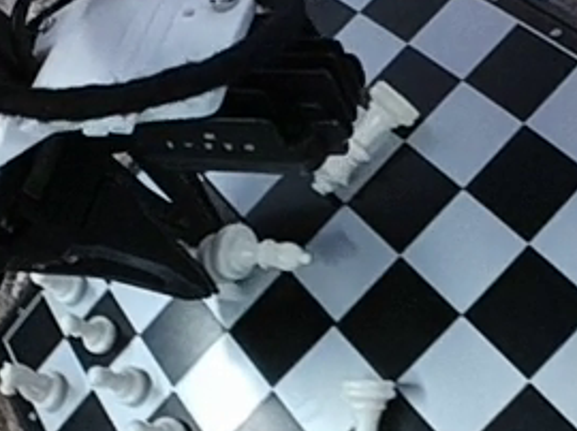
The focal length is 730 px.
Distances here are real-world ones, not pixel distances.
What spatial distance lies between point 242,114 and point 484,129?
0.122 meters

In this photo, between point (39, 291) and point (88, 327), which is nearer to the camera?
point (88, 327)

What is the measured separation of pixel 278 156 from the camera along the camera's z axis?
163 mm

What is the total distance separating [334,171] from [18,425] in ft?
0.672

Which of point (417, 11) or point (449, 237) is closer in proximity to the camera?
point (449, 237)

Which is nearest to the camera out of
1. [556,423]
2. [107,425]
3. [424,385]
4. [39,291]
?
[556,423]

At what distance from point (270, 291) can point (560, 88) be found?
12.8 cm

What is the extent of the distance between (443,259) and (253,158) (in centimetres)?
9.9

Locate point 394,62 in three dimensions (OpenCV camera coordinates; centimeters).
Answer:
(4.1, -6.0, 28.2)

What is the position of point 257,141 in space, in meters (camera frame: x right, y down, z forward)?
(-0.007, -0.016, 0.160)

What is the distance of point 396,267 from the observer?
24.7 cm

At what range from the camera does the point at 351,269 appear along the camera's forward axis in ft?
0.839

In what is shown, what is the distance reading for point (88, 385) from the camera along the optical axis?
29.8 centimetres

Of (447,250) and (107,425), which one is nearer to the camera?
(447,250)

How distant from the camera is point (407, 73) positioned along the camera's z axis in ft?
0.909

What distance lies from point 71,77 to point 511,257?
144 mm

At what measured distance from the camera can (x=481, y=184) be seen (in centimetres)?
24.3

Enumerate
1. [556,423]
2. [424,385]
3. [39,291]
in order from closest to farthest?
1. [556,423]
2. [424,385]
3. [39,291]

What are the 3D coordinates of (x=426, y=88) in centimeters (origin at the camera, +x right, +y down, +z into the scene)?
(5.1, -4.8, 27.0)

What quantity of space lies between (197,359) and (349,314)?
64 mm

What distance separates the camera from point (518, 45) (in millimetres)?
257

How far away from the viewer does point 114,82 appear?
0.168 m

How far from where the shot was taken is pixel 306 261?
263mm
